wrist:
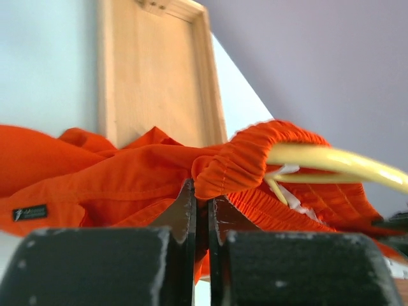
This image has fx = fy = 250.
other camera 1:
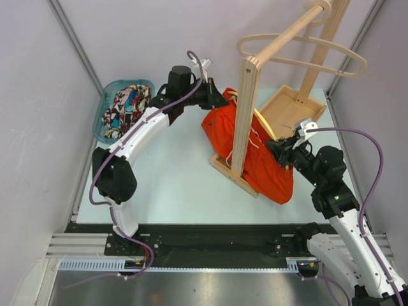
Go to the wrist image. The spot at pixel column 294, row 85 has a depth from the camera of 0.685 m.
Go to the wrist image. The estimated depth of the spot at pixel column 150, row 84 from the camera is 0.492 m.
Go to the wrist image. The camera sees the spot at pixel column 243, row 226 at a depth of 0.080 m.
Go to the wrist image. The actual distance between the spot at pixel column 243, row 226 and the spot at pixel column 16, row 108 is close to 0.401 m.
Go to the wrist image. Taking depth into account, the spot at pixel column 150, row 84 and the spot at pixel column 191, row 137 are 0.133 m apart.
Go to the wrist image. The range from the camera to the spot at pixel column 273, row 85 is 0.716 m.
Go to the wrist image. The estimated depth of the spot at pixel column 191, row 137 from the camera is 0.515 m.
